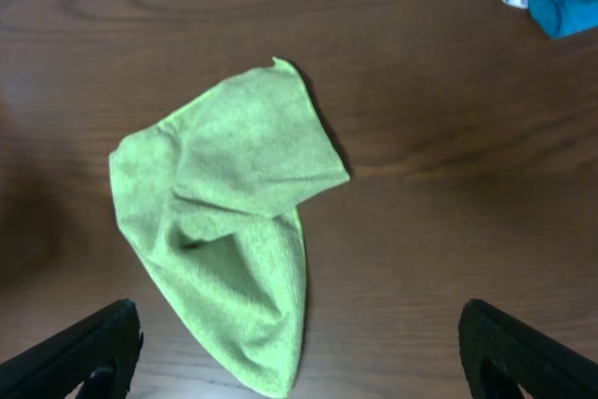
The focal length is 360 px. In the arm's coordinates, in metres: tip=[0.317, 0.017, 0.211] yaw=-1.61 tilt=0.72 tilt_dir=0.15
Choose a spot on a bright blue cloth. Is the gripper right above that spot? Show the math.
Bright blue cloth: at (565, 17)
Spot straight below the gripper: (338, 310)
Error right in the image ≈ 0.209 m
Error up in the image ≈ 0.251 m
Image right, in the arm's axes = (cos(yaw), sin(yaw)) = (cos(-1.61), sin(-1.61)) = (-0.039, -0.999)
Image up, in the arm's axes = (-sin(yaw), cos(yaw)) = (0.999, -0.039)
Move = error right × image right + error up × image up = 0.209 × (-0.039, -0.999) + 0.251 × (0.999, -0.039) = (0.243, -0.219) m
Target = tip + move = (0.317, 0.017) + (0.243, -0.219) = (0.560, -0.202) m
Distance to move = √(0.243² + (-0.219)²) = 0.327 m
Lined up (within 0.02 m)? 0.327 ≥ 0.02, so no
